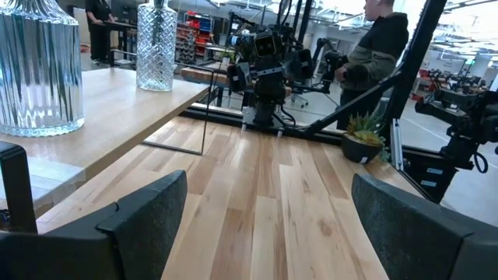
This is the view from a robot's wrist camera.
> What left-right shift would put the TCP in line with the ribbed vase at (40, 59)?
16.1 centimetres to the left
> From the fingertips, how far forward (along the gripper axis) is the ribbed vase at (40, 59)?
9.1 centimetres
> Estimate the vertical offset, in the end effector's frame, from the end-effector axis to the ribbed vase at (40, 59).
5.0 centimetres up
